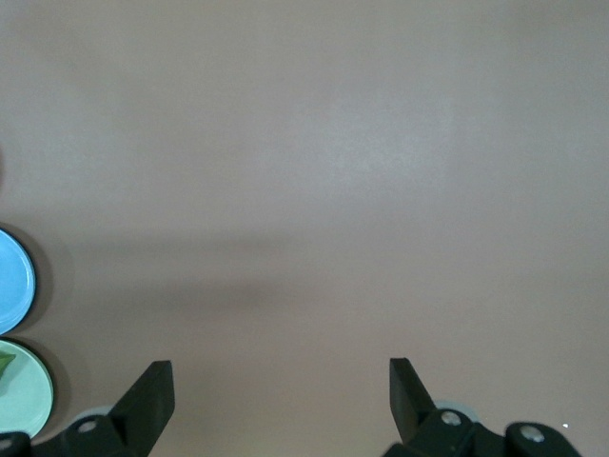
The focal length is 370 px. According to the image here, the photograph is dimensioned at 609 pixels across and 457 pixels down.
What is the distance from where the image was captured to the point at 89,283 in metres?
0.625

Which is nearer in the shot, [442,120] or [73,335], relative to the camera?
[442,120]

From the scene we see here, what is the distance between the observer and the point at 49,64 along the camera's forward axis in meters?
0.582

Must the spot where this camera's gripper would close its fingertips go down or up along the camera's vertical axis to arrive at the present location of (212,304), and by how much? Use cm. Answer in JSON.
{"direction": "down", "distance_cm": 6.7}

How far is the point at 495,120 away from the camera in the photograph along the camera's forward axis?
1.936ft

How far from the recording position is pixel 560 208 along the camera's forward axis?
60.6 cm

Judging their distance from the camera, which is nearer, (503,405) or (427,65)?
(427,65)

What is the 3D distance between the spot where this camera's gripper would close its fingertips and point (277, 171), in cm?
46.5

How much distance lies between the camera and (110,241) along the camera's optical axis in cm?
61.6

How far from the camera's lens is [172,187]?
23.82 inches

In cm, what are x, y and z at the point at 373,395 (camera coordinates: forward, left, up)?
(64.7, -11.8, -29.2)

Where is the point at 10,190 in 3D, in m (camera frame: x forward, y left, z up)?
(0.606, 0.492, 0.065)

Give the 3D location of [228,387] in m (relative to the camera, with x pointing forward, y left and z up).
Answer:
(0.646, 0.137, -0.276)

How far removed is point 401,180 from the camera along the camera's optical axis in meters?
0.602

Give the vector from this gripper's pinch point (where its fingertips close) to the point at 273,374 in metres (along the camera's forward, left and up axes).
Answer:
(0.479, 0.047, -0.193)

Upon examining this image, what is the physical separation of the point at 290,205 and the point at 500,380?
1.574 ft

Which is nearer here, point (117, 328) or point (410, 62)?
point (410, 62)

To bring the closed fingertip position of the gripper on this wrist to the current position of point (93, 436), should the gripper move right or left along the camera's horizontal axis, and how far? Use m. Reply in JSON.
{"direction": "left", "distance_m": 0.047}

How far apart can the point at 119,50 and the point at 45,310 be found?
0.454 meters

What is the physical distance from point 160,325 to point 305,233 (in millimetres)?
298

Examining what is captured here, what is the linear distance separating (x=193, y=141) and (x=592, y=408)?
831 mm

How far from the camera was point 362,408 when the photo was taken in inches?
25.57

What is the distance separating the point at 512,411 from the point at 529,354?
109mm

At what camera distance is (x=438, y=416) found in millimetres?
106

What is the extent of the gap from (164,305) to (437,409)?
593 mm
